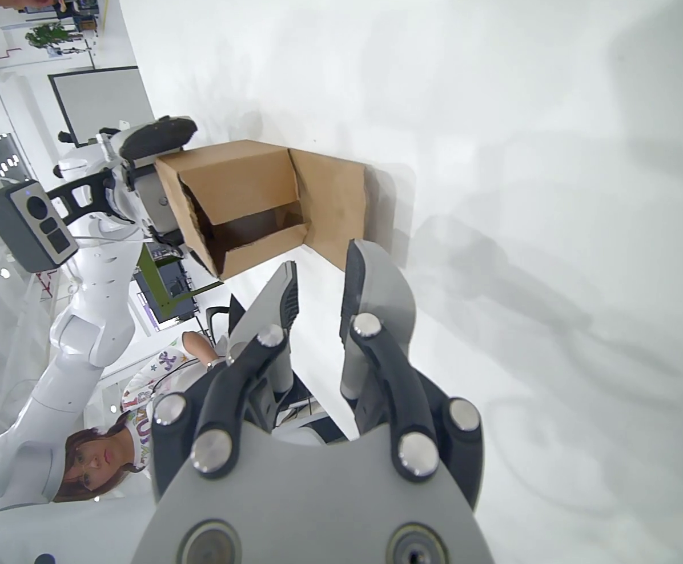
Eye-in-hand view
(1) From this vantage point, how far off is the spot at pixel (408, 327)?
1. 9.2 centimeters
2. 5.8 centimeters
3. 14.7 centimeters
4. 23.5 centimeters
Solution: 1.
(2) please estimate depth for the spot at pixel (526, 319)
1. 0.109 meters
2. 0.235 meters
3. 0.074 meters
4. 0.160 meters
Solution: 1.
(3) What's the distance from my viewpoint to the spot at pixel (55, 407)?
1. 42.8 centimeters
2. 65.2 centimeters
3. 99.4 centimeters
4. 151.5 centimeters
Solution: 1.
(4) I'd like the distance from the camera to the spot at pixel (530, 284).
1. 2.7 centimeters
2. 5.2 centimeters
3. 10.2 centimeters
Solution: 3.
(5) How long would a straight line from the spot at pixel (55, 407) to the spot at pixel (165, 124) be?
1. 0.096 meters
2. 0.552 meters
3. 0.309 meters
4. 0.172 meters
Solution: 2.
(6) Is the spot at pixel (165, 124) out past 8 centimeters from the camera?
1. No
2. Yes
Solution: 2.
